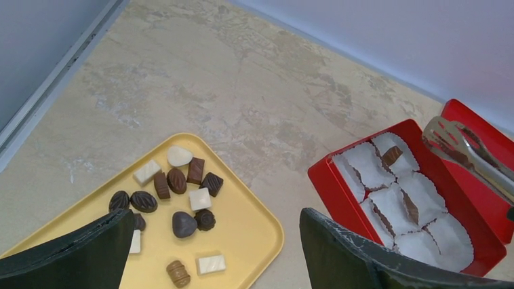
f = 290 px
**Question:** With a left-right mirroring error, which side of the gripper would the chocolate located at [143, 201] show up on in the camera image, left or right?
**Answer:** right

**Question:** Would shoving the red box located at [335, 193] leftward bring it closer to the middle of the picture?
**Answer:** yes

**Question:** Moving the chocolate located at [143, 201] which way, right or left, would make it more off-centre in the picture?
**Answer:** left

